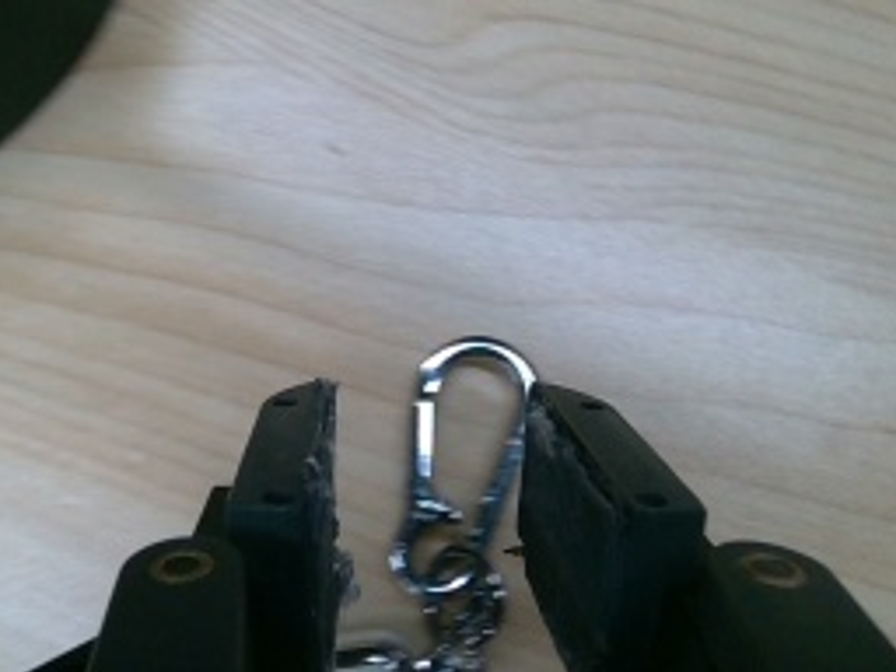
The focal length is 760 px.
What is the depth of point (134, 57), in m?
0.14
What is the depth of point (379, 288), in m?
0.14
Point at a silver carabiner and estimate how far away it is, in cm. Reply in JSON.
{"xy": [432, 512], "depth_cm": 13.4}
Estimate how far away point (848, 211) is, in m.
0.14
